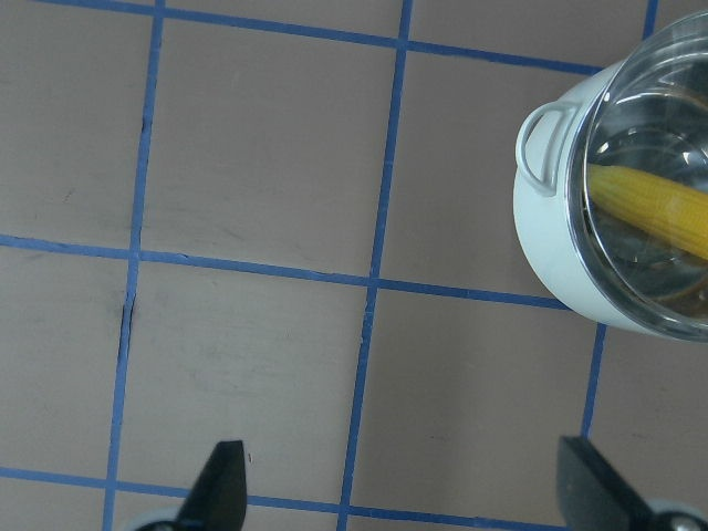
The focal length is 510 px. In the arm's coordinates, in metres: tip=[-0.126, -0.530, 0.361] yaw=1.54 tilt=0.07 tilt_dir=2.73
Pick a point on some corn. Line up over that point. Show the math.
Corn: pixel (657, 205)
Going straight down, the gripper lands at: (360, 308)
Gap right in the image ~ 0.248 m
Gap up in the image ~ 0.097 m
Image right, in the arm's axes = (cos(yaw), sin(yaw)) = (cos(1.54), sin(1.54)) = (0.031, 1.000)
Image up, in the arm's axes = (-sin(yaw), cos(yaw)) = (-1.000, 0.031)
Move = gap right * image right + gap up * image up = 0.248 * (0.031, 1.000) + 0.097 * (-1.000, 0.031) = (-0.089, 0.251) m
Target = tip + move = (-0.126, -0.530) + (-0.089, 0.251) = (-0.215, -0.279) m
Length of the move = sqrt((-0.089)**2 + 0.251**2) = 0.266 m
Lined up before moving (within 0.02 m)? 0.266 >= 0.02, so no
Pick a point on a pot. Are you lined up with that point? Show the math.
Pot: pixel (615, 264)
Going straight down, the gripper lands at: (360, 308)
Gap right in the image ~ 0.193 m
Gap up in the image ~ 0.048 m
Image right, in the arm's axes = (cos(yaw), sin(yaw)) = (cos(1.54), sin(1.54)) = (0.031, 1.000)
Image up, in the arm's axes = (-sin(yaw), cos(yaw)) = (-1.000, 0.031)
Move = gap right * image right + gap up * image up = 0.193 * (0.031, 1.000) + 0.048 * (-1.000, 0.031) = (-0.042, 0.194) m
Target = tip + move = (-0.126, -0.530) + (-0.042, 0.194) = (-0.168, -0.336) m
Length of the move = sqrt((-0.042)**2 + 0.194**2) = 0.198 m
Lined up (within 0.02 m)? 0.198 >= 0.02, so no
